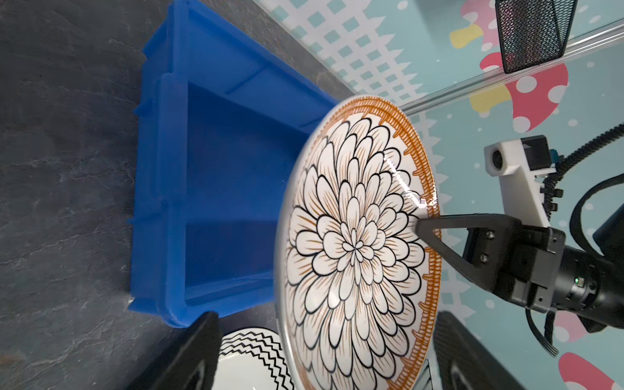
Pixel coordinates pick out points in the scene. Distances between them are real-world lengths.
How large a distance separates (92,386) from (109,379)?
0.01m

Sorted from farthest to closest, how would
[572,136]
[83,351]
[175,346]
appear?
[572,136] > [83,351] > [175,346]

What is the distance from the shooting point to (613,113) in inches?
23.15

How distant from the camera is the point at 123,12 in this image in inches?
10.72

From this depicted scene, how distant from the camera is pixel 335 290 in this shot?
0.628 feet

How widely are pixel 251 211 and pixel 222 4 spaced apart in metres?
0.29

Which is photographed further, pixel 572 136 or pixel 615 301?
pixel 572 136

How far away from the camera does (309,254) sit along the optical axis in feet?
0.57

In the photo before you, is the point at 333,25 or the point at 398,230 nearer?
the point at 398,230

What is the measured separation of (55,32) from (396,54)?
64.5 centimetres

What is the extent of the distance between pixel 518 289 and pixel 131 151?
1.190 feet

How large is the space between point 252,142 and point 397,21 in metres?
0.44

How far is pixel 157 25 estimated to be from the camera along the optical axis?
299mm

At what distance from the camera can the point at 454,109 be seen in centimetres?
81.2

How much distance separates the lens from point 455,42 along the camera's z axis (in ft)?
2.05

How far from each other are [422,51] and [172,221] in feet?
2.29

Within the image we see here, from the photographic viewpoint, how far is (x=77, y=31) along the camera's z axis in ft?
0.79

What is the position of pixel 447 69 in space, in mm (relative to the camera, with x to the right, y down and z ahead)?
(392, -338, 722)

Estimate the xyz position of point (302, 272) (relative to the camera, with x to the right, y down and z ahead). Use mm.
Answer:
(-5, 44, 168)

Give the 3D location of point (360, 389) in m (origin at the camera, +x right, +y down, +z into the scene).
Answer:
(0.032, 0.118, 0.179)

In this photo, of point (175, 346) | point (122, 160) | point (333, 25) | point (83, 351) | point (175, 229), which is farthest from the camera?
point (333, 25)

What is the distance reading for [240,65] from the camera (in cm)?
29.5

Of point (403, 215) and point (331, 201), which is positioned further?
point (403, 215)
